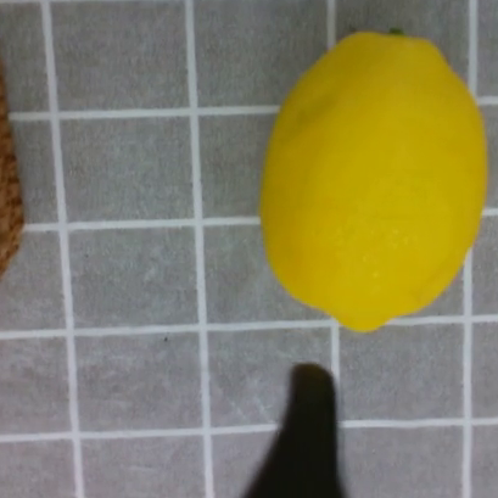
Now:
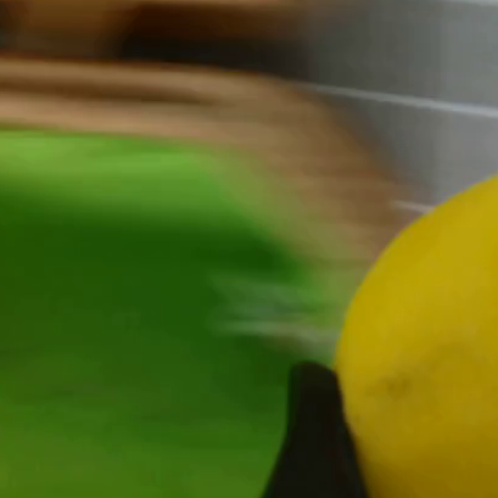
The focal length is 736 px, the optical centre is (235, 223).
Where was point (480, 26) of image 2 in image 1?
out of view
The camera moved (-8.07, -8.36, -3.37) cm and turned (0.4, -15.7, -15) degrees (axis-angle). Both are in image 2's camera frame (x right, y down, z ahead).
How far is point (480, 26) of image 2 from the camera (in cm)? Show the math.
Same point in image 1: out of view, so can't triangulate
Depth by eye ~ 26.9 cm
